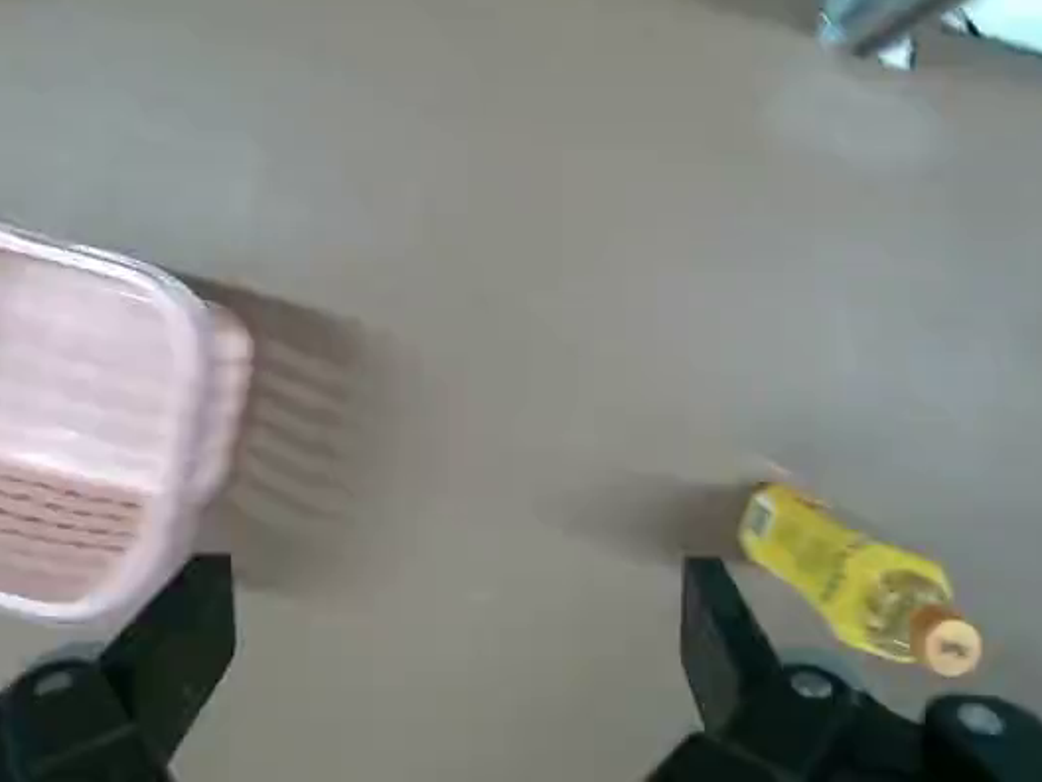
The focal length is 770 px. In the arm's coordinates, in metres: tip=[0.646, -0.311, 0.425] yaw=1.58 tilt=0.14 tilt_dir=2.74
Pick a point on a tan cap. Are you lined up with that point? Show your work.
Tan cap: pixel (944, 638)
Where the gripper would land: (469, 387)
Offset right in the image ≈ 0.227 m
Offset up in the image ≈ -0.102 m
Image right, in the arm's axes = (cos(yaw), sin(yaw)) = (cos(1.58), sin(1.58)) = (-0.009, 1.000)
Image up, in the arm's axes = (-sin(yaw), cos(yaw)) = (-1.000, -0.009)
Move = offset right × image right + offset up × image up = 0.227 × (-0.009, 1.000) + (-0.102) × (-1.000, -0.009) = (0.100, 0.228) m
Goal = tip + move = (0.646, -0.311) + (0.100, 0.228) = (0.746, -0.083) m
Length of the move = √(0.100² + 0.228²) = 0.249 m
Lined up (within 0.02 m)? 0.249 ≥ 0.02, so no
